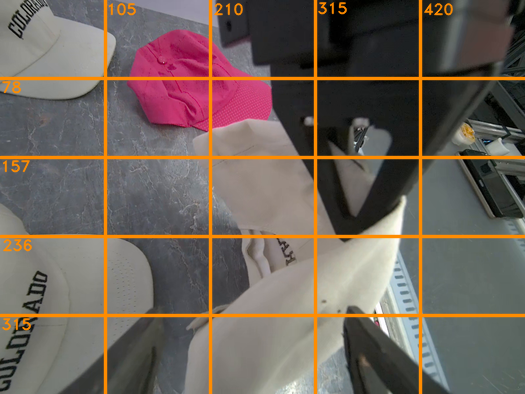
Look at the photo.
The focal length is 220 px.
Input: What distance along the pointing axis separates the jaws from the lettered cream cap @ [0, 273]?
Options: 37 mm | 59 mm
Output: 59 mm
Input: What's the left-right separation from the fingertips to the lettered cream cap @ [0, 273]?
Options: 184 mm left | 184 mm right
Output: 184 mm left
